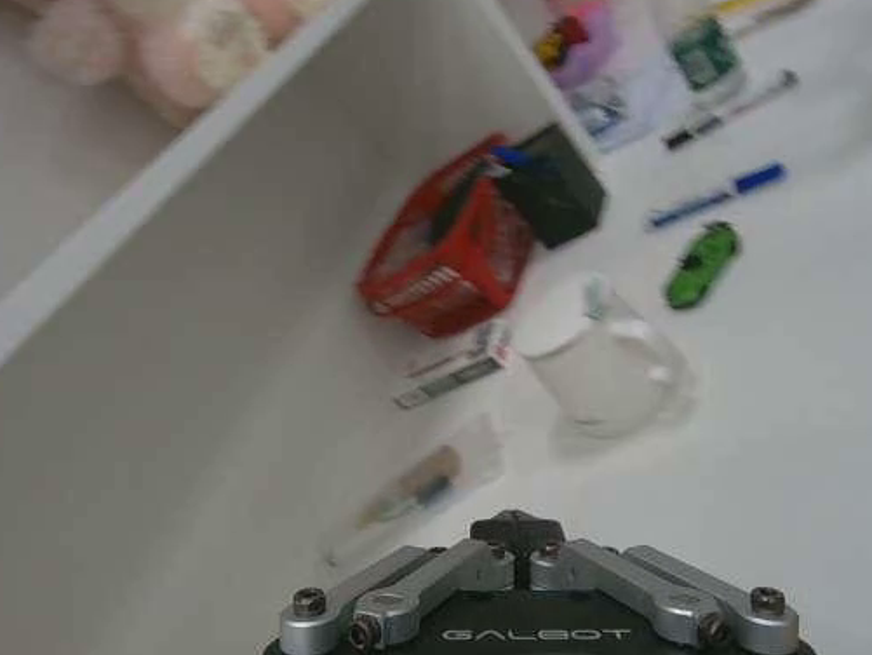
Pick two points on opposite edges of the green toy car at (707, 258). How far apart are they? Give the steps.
Actual size ≈ 8.2 cm
Edge pixels: (672, 305), (731, 227)
Size in the image = √((731 − 672)² + (305 − 227)²) = 98 px
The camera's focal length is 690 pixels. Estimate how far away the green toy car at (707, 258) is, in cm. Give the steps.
Depth = focal length × actual size ÷ size in the image = 690 × 8.2 ÷ 98 = 57.7 cm
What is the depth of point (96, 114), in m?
0.641
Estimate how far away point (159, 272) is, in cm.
64.4
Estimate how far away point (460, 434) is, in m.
0.650
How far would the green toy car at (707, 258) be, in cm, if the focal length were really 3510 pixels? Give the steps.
Depth = focal length × actual size ÷ size in the image = 3510 × 8.2 ÷ 98 = 293.7 cm
